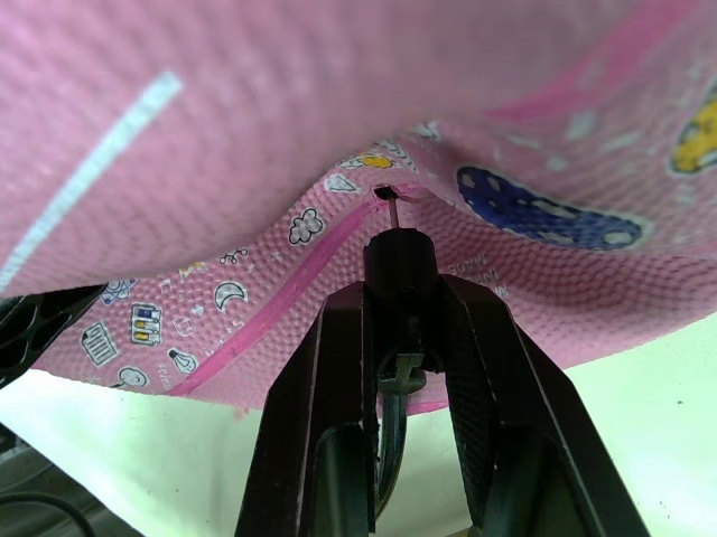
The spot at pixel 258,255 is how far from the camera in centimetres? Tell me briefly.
The depth is 11.8 cm.
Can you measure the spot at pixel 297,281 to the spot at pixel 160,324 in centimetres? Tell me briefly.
It comes to 3.8 cm.
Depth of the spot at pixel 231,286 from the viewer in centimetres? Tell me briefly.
The depth is 11.8 cm.
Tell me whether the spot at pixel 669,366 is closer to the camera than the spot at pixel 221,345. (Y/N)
N
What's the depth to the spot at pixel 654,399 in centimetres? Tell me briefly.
It's about 14.8 cm away.
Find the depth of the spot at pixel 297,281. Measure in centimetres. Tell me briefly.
11.9 cm or so.
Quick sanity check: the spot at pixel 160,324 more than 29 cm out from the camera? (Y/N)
N
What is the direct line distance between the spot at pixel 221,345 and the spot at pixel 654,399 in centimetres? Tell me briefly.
About 14.4 cm.
